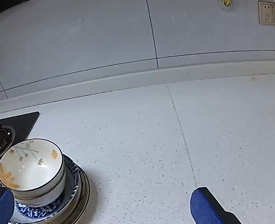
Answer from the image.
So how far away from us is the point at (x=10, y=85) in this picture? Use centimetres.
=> 71.2 cm
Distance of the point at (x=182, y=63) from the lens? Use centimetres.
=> 70.8 cm
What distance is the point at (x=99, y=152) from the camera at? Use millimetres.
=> 488 mm
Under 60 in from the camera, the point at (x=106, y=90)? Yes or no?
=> yes
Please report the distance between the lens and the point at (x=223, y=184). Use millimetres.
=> 366 mm
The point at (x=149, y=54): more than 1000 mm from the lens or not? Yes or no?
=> no
